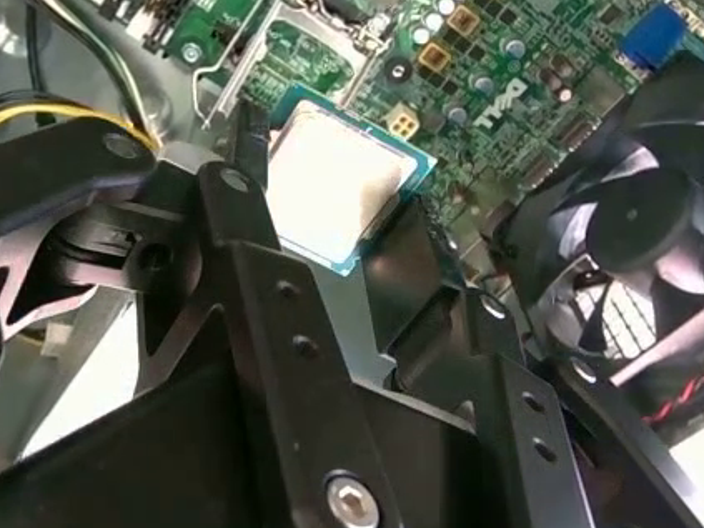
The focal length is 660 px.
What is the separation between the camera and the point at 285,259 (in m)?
0.094

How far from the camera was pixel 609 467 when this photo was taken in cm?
10.8

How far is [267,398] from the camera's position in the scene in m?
0.071

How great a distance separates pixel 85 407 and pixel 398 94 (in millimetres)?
182

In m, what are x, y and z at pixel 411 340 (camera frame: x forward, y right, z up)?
(0.132, 0.011, -0.015)

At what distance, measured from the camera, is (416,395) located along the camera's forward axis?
0.393 ft

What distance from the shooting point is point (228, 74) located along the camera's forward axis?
27.4 cm

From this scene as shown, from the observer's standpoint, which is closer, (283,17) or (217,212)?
(217,212)

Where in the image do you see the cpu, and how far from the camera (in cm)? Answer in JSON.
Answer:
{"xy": [343, 180], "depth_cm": 14.9}

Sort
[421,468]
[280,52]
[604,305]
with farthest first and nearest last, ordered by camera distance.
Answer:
[280,52] → [604,305] → [421,468]

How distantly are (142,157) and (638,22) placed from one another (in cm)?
24.2

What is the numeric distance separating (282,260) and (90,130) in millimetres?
39

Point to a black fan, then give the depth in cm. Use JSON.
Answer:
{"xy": [661, 212], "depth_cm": 20.5}

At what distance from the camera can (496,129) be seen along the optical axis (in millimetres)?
301

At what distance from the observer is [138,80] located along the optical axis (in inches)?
11.16

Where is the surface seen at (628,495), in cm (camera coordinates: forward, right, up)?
(10.5, 4.1, -3.4)

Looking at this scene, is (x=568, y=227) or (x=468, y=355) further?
(x=568, y=227)

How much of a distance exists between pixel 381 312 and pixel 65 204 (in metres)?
0.076

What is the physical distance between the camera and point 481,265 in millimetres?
305
